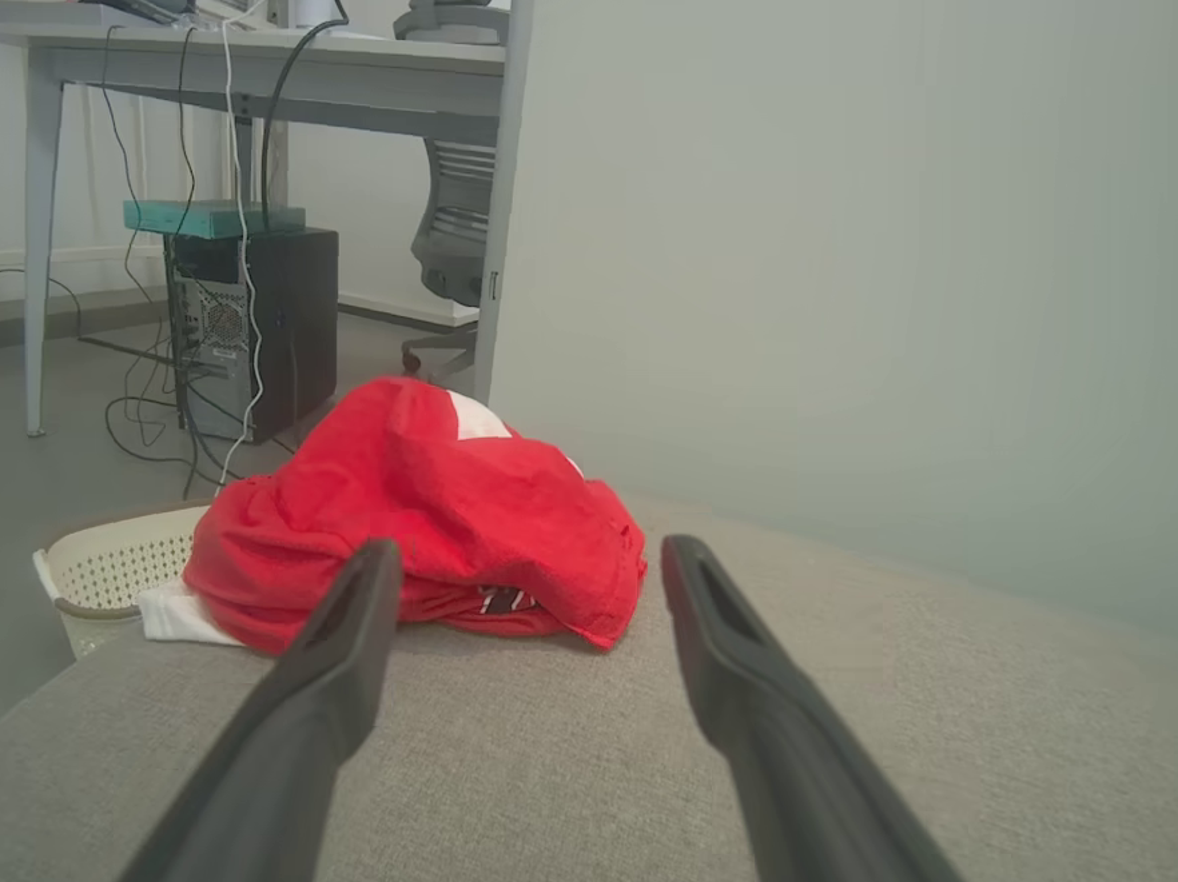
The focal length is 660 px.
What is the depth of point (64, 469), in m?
1.307
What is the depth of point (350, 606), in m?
0.089
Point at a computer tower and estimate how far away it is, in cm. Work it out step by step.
Pixel: (282, 331)
Edge pixels: (251, 236), (263, 440)
Size in the image = sqrt((263 - 251)^2 + (440 - 236)^2) = 204 px
Actual size: about 42.2 cm
Depth = focal length * actual size / size in the image = 660 * 42.2 / 204 = 136.5 cm
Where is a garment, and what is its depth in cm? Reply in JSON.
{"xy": [413, 471], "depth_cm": 33.7}
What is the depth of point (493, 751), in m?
0.286
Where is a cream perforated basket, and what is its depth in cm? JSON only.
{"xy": [122, 555], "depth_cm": 87.7}
